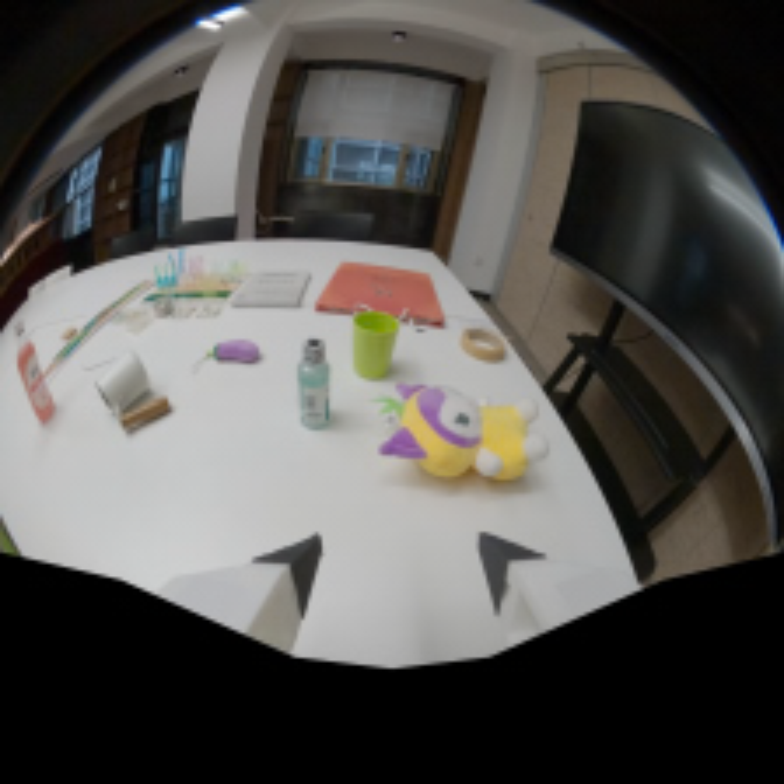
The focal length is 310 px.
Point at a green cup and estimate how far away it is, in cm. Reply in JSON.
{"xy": [376, 344], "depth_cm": 44.8}
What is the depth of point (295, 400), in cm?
43.1
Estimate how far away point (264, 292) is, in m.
0.683
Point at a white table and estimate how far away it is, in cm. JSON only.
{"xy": [229, 474], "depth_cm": 31.6}
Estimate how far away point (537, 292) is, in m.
2.115
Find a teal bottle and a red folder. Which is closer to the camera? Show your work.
Teal bottle: pixel (313, 386), depth ≈ 35.1 cm
Red folder: pixel (379, 292), depth ≈ 75.6 cm
Compare the depths: 35.1 < 75.6
Closer to the camera: teal bottle
